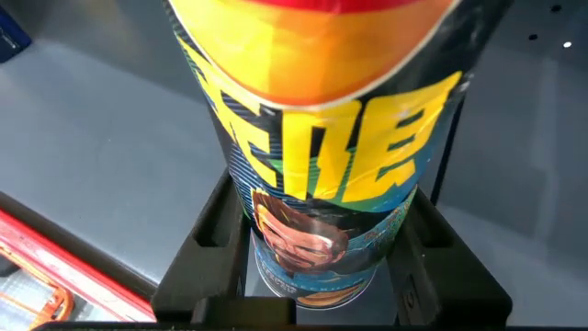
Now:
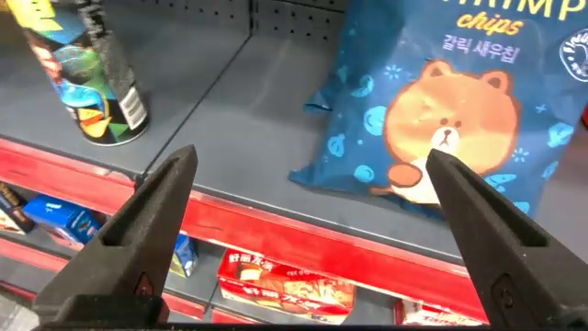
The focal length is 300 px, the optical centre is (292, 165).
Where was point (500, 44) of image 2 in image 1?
out of view
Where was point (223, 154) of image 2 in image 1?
out of view
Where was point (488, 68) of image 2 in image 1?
out of view
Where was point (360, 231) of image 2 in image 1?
out of view
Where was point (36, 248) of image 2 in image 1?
hidden
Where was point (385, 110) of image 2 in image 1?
out of view
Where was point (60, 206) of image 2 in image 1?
hidden
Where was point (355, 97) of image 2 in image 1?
out of view
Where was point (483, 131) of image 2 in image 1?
out of view
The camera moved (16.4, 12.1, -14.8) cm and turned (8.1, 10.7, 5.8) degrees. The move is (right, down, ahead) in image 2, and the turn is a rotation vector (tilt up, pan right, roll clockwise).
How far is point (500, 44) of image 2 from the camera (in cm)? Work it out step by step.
Same point in image 1: out of view, so can't triangulate
Depth by eye ≈ 18.7 cm
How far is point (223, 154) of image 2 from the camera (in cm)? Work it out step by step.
Same point in image 1: out of view, so can't triangulate
Depth by eye ≈ 29.4 cm
